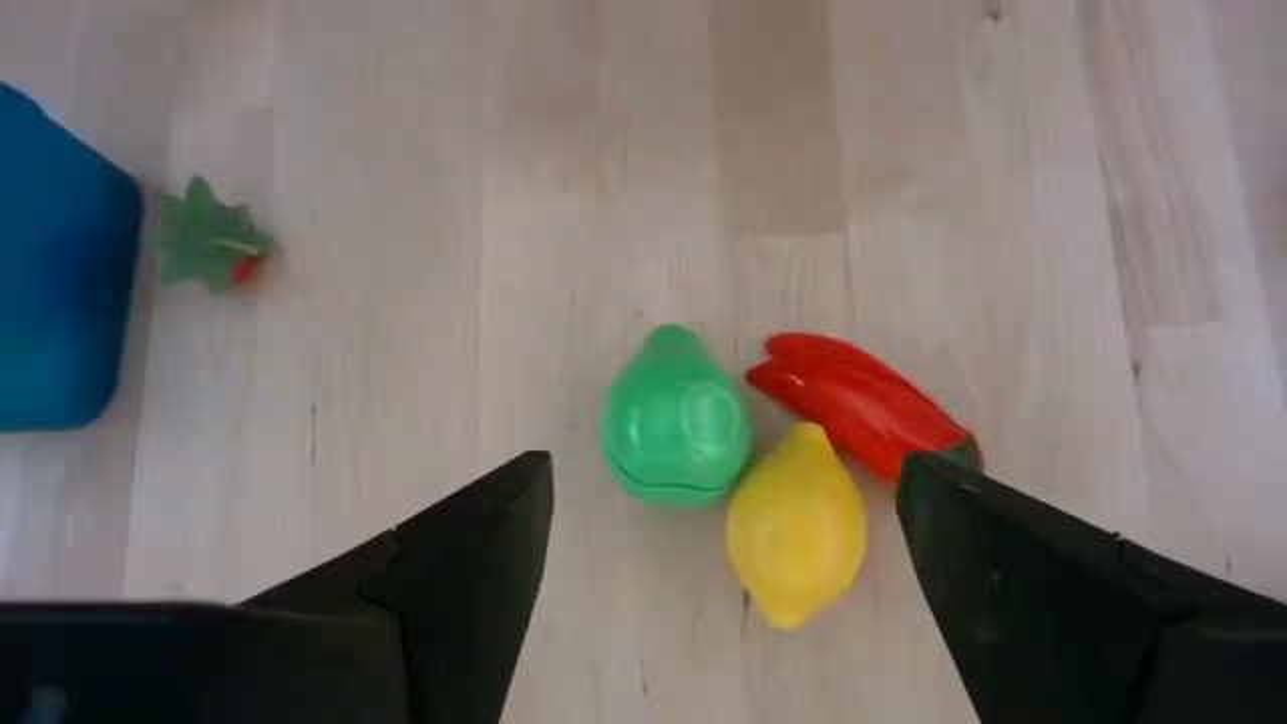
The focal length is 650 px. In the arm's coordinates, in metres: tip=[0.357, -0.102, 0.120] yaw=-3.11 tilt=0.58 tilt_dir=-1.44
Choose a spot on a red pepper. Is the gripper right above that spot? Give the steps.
Red pepper: pixel (825, 379)
Spot straight below the gripper: (703, 499)
Offset right in the picture ≈ 0.040 m
Offset up in the picture ≈ 0.039 m
Picture right, in the arm's axes = (cos(yaw), sin(yaw)) = (cos(-3.11), sin(-3.11)) = (-1.000, -0.032)
Picture up, in the arm's axes = (-sin(yaw), cos(yaw)) = (0.032, -1.000)
Move = offset right * picture right + offset up * picture up = 0.040 * (-1.000, -0.032) + 0.039 * (0.032, -1.000) = (-0.039, -0.040) m
New position = tip + move = (0.357, -0.102) + (-0.039, -0.040) = (0.318, -0.142) m
Distance to move = sqrt((-0.039)^2 + (-0.040)^2) = 0.056 m
Lined up (within 0.02 m)? 0.056 >= 0.02, so no
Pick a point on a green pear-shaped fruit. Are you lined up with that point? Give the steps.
Green pear-shaped fruit: pixel (676, 421)
Spot straight below the gripper: (703, 499)
Offset right in the picture ≈ -0.008 m
Offset up in the picture ≈ 0.021 m
Picture right, in the arm's axes = (cos(yaw), sin(yaw)) = (cos(-3.11), sin(-3.11)) = (-1.000, -0.032)
Picture up, in the arm's axes = (-sin(yaw), cos(yaw)) = (0.032, -1.000)
Move = offset right * picture right + offset up * picture up = -0.008 * (-1.000, -0.032) + 0.021 * (0.032, -1.000) = (0.009, -0.021) m
New position = tip + move = (0.357, -0.102) + (0.009, -0.021) = (0.366, -0.123) m
Distance to move = sqrt(0.009^2 + (-0.021)^2) = 0.023 m
Lined up (within 0.02 m)? 0.023 >= 0.02, so no
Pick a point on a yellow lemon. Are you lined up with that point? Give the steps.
Yellow lemon: pixel (797, 511)
Spot straight below the gripper: (703, 499)
Offset right in the picture ≈ 0.026 m
Offset up in the picture ≈ -0.004 m
Picture right, in the arm's axes = (cos(yaw), sin(yaw)) = (cos(-3.11), sin(-3.11)) = (-1.000, -0.032)
Picture up, in the arm's axes = (-sin(yaw), cos(yaw)) = (0.032, -1.000)
Move = offset right * picture right + offset up * picture up = 0.026 * (-1.000, -0.032) + (-0.004) * (0.032, -1.000) = (-0.026, 0.003) m
New position = tip + move = (0.357, -0.102) + (-0.026, 0.003) = (0.331, -0.099) m
Distance to move = sqrt((-0.026)^2 + 0.003^2) = 0.026 m
Lined up (within 0.02 m)? 0.026 >= 0.02, so no
